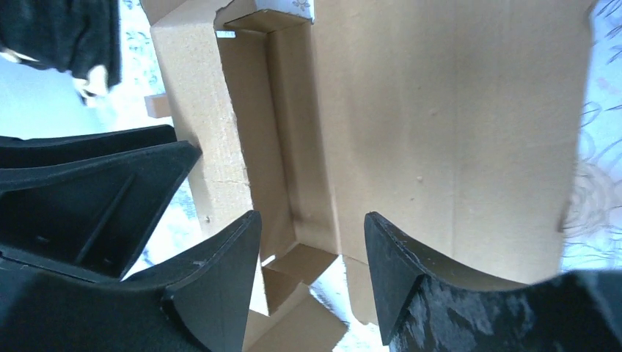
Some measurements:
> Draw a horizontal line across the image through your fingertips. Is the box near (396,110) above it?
yes
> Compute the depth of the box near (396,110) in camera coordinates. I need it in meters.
0.186 m
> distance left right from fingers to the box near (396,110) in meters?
0.049 m to the right
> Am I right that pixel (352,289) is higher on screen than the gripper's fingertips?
no
